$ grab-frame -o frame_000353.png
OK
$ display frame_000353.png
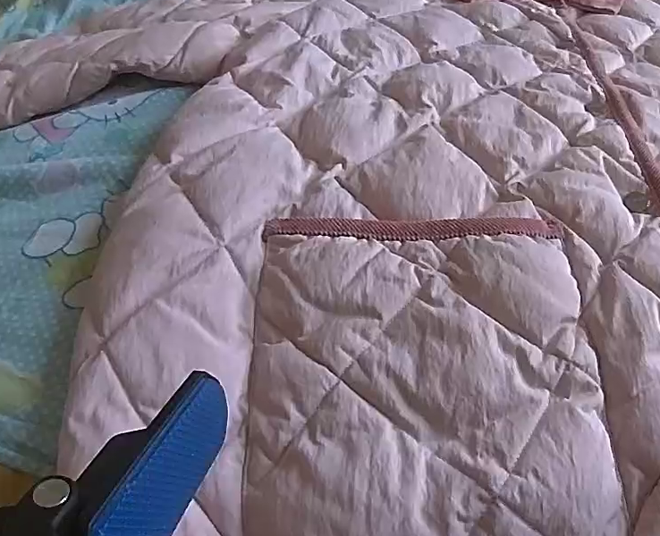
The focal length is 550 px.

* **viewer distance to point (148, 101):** 39.6 centimetres.
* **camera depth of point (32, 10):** 55.7 centimetres.
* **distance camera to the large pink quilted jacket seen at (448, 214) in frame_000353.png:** 26.2 centimetres.
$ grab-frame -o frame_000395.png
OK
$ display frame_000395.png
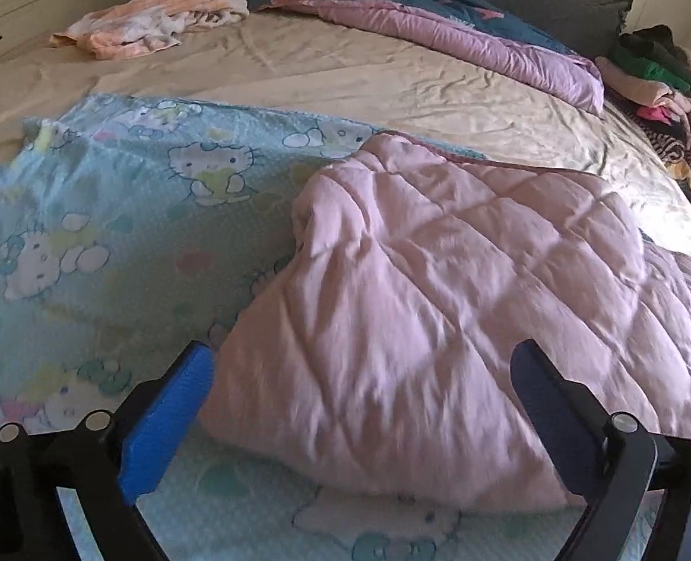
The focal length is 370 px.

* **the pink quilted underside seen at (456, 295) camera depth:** 18.2 centimetres.
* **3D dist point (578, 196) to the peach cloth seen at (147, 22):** 87.3 centimetres.
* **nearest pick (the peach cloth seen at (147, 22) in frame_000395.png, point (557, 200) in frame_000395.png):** Point (557, 200) in frame_000395.png.
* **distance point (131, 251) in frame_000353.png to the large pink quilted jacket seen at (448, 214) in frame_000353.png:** 15.5 centimetres.
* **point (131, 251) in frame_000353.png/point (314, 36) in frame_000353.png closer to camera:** Point (131, 251) in frame_000353.png.
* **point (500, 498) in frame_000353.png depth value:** 18.1 centimetres.
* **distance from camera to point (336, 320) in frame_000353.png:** 23.0 centimetres.
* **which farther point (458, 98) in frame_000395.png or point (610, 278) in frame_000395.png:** Point (458, 98) in frame_000395.png.
